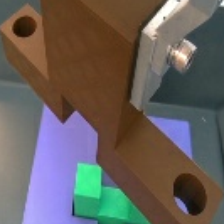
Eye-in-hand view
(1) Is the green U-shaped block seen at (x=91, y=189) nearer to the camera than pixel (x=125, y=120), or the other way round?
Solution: pixel (x=125, y=120)
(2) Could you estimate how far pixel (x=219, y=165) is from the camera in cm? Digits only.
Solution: 46.4
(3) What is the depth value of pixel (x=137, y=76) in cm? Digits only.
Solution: 12.3
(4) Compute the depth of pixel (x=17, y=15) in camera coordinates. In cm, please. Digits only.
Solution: 20.6
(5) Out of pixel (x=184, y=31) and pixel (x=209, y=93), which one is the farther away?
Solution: pixel (x=209, y=93)
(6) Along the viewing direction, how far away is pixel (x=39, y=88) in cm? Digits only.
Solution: 20.2
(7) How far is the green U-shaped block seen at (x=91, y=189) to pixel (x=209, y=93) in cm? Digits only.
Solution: 28.2
